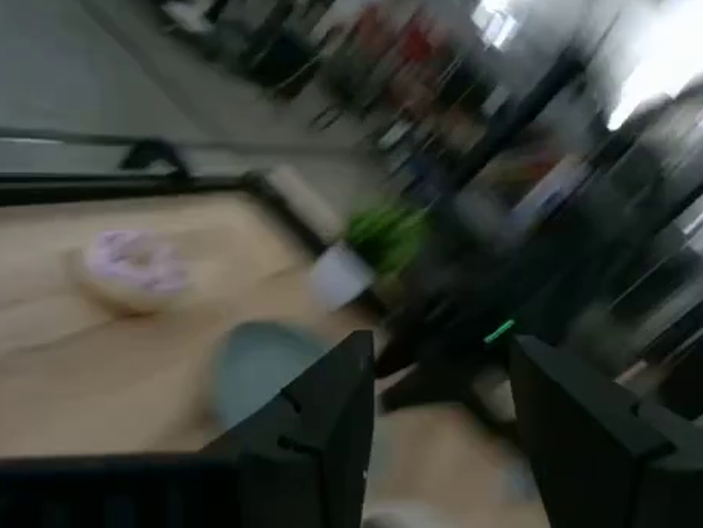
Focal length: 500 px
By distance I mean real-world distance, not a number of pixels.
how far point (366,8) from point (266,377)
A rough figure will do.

about 404 centimetres

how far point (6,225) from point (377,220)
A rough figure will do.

about 40 centimetres

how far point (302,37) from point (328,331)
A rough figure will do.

about 385 centimetres

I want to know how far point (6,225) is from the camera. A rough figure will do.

about 45 centimetres

